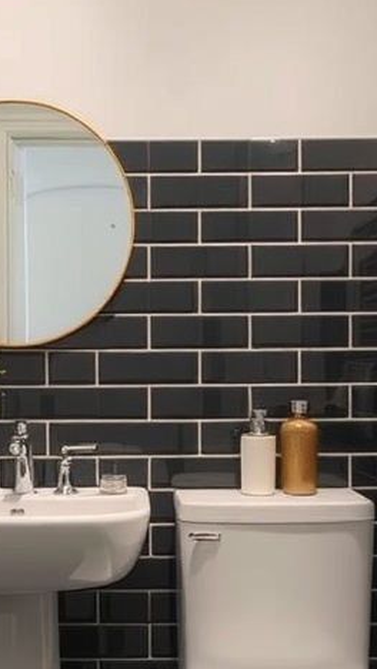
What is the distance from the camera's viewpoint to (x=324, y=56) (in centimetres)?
256

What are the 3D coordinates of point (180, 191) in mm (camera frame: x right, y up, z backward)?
(-19, 314, -2519)

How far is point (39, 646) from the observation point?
2.13 meters

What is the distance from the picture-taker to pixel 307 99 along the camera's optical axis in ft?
8.37

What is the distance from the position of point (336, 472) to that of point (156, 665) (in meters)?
0.60

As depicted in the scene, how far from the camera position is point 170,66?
254 cm

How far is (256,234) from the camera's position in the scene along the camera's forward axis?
99.4 inches

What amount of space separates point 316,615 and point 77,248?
37.1 inches

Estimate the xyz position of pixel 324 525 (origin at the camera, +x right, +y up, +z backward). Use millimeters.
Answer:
(277, -389, -2257)

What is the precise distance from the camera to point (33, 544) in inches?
74.6

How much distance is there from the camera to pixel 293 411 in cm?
246

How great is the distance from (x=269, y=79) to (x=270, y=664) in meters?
1.27

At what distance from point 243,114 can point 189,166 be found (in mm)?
166

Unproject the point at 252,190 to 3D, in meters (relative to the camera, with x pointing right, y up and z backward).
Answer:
(0.14, 0.32, -2.53)

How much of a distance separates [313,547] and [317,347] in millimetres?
480

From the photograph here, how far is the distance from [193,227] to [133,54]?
403mm

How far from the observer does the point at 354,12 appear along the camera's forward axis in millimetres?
2566

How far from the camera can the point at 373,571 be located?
251cm
